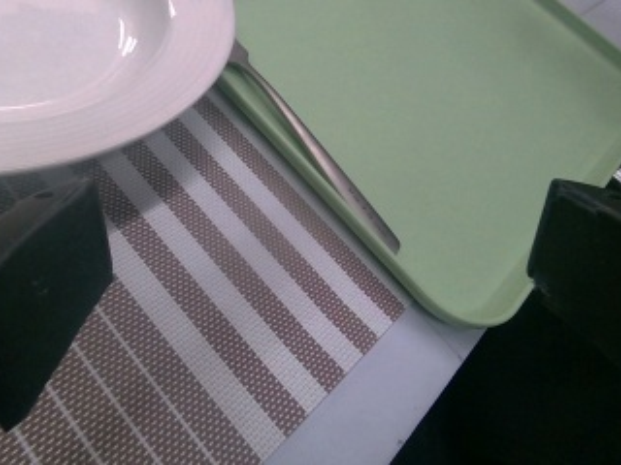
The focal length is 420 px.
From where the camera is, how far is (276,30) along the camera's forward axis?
0.261 meters

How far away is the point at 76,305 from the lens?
0.240 ft

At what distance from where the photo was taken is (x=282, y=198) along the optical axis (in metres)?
0.200

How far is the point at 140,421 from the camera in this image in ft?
0.439

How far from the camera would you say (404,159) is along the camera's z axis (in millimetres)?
237

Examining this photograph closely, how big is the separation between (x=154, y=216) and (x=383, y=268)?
10.5cm

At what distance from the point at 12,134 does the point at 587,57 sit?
1.513 ft

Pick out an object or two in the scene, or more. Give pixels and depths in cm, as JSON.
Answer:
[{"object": "striped mat", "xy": [202, 291], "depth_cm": 16.3}, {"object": "plate", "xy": [26, 78], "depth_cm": 17.8}, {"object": "tray", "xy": [462, 126], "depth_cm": 27.1}]

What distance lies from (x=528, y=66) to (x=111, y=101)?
0.323 meters

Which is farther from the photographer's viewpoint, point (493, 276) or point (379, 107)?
point (379, 107)

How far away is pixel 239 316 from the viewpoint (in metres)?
0.163

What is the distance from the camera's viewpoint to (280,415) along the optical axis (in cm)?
15.0

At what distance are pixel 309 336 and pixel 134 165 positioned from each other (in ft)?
0.347

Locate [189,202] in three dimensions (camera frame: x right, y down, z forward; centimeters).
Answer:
(-5.3, -1.3, 18.2)

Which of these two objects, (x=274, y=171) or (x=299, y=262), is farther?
(x=274, y=171)

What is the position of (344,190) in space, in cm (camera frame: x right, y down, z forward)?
(1.7, -2.1, 21.0)

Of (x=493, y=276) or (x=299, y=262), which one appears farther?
(x=493, y=276)

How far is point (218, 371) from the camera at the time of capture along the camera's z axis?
15.0cm
